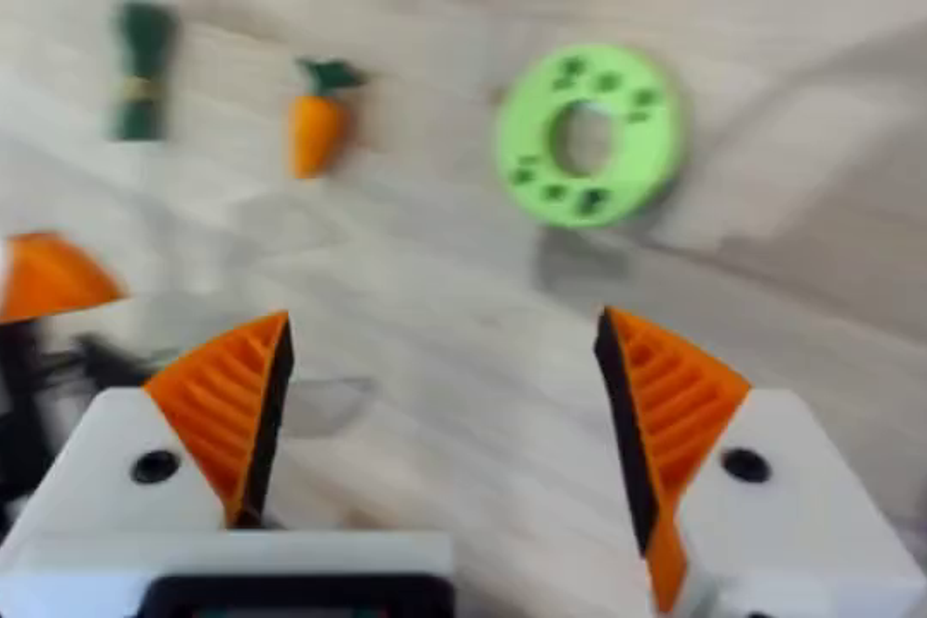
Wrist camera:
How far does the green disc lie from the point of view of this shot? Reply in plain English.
The depth is 29.5 cm.

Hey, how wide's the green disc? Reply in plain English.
It's about 9.0 cm across.

